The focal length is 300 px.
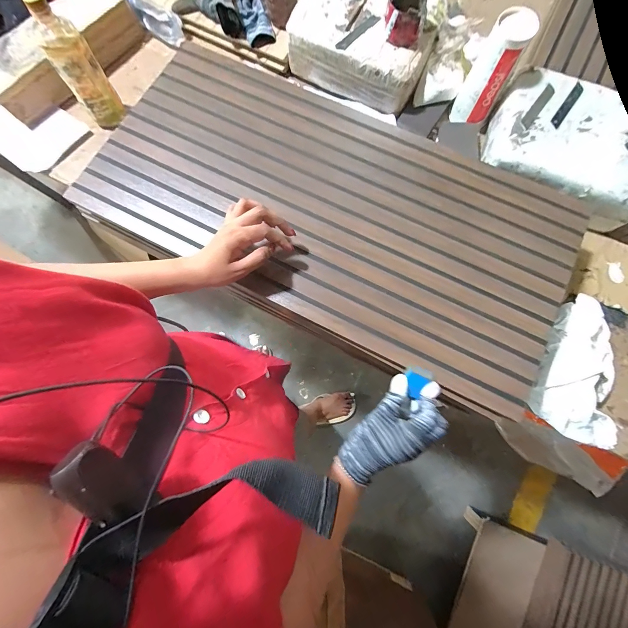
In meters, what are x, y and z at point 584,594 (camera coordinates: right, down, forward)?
(0.960, 0.999, 1.033)

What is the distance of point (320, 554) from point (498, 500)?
757 millimetres

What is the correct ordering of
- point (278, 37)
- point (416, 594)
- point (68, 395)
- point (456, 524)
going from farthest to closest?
1. point (456, 524)
2. point (416, 594)
3. point (278, 37)
4. point (68, 395)

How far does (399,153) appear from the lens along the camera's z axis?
0.51m

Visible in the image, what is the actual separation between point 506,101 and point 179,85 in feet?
1.97

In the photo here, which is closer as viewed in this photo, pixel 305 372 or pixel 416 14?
pixel 416 14

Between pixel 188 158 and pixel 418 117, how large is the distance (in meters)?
0.47

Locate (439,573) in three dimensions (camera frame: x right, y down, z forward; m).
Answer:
(0.505, 1.046, 1.175)

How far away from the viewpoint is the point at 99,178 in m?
0.51

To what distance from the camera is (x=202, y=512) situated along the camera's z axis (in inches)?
7.34

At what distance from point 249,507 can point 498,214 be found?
1.753 ft

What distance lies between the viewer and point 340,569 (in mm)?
971

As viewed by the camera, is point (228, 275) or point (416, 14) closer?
point (228, 275)

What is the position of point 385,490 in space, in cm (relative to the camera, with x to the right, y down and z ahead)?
(30.4, 75.6, 125.9)

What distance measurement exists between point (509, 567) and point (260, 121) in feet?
5.81

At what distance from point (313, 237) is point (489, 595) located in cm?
163.2

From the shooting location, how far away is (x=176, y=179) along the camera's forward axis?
1.668ft

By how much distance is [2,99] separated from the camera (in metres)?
0.62

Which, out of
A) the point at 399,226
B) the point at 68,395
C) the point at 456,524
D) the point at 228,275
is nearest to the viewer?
the point at 68,395

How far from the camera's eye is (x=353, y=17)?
58.9cm

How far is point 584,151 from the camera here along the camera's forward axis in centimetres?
52.0

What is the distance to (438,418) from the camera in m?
0.37

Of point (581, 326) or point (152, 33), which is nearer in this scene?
point (581, 326)
